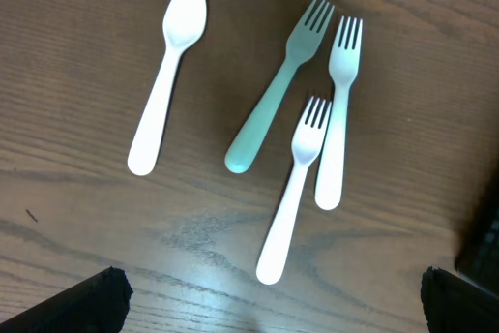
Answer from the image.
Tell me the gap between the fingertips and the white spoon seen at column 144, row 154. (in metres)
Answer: About 0.201 m.
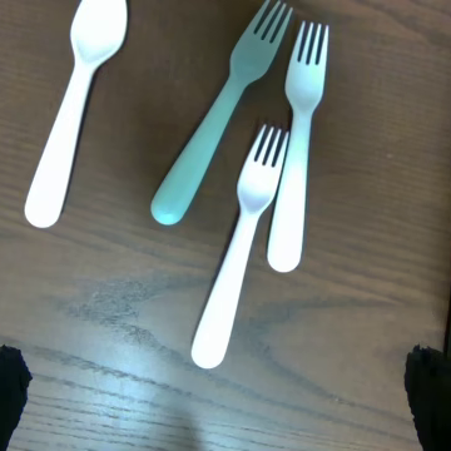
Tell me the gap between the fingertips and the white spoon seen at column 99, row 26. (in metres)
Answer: About 0.239 m.
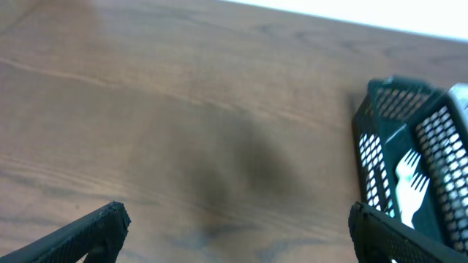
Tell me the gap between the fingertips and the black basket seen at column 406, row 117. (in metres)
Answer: About 0.432 m.
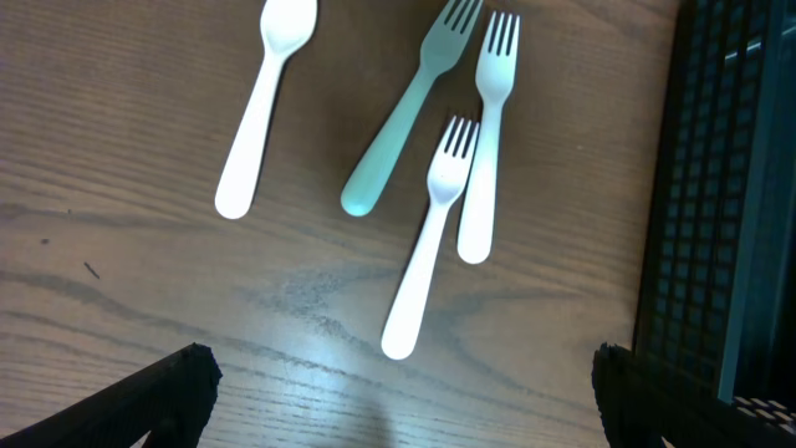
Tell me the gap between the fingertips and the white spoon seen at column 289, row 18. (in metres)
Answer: About 0.239 m.
